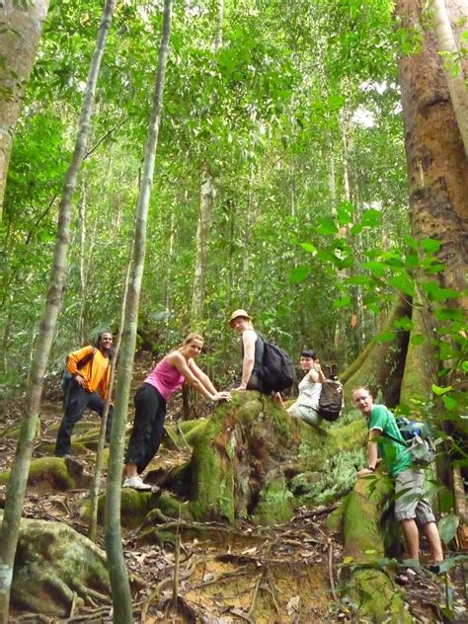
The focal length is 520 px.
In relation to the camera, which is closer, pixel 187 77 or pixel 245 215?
pixel 187 77

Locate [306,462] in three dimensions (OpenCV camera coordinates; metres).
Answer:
(0.81, 1.69, 5.86)

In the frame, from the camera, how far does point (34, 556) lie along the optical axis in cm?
357

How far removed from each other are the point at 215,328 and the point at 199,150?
18.8 feet

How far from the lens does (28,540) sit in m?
3.61

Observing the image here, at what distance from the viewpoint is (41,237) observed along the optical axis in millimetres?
8898

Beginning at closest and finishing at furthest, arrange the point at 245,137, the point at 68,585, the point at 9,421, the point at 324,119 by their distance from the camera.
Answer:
the point at 68,585 → the point at 245,137 → the point at 324,119 → the point at 9,421

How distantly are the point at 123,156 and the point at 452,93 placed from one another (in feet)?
54.0

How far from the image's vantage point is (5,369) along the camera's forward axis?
43.6ft

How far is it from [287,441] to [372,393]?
85.8 inches

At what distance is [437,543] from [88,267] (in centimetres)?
1224

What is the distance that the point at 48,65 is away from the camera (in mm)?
5797

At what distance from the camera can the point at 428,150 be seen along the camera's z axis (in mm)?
7668

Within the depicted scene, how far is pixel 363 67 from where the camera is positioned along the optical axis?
6891mm

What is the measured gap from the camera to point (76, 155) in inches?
125

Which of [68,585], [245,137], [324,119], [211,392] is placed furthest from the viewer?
[324,119]

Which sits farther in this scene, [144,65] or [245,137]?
[245,137]

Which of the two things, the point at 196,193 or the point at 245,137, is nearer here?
the point at 245,137

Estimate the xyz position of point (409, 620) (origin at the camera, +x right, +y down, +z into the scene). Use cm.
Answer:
(121, 213, 361)

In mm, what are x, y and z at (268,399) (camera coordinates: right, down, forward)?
(378, 969, 5805)

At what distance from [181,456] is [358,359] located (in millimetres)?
3156

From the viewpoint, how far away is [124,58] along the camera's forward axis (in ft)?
17.9

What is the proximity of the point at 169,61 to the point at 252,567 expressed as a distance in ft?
16.7
